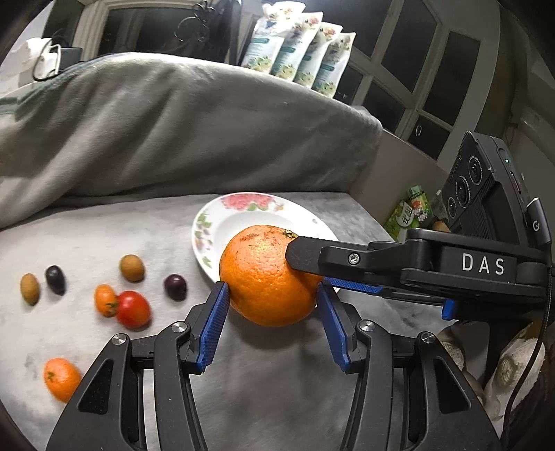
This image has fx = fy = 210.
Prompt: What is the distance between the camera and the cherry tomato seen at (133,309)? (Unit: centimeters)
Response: 13.1cm, roughly.

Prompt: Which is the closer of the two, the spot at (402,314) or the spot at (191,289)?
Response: The spot at (191,289) is closest.

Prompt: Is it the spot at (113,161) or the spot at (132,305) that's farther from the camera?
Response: The spot at (113,161) is the farther one.

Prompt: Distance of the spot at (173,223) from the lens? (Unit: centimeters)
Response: 24.5cm.

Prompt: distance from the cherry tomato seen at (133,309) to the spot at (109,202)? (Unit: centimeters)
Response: That's roughly 18.7cm.

